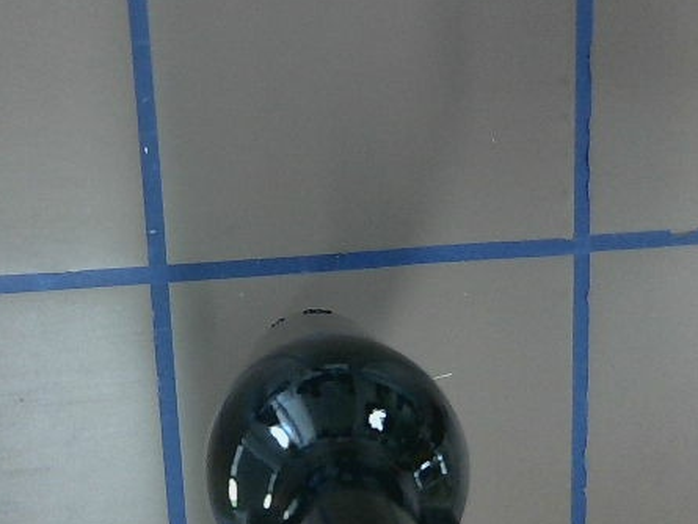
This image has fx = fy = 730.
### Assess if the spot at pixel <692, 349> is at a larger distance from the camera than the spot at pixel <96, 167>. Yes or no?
Yes

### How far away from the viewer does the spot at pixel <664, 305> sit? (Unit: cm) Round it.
About 44 cm

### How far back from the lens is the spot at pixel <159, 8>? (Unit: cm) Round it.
About 38 cm

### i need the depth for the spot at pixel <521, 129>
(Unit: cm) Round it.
About 42 cm

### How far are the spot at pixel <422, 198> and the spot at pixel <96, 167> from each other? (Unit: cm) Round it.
About 18 cm

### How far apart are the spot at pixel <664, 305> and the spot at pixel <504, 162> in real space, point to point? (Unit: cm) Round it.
About 13 cm

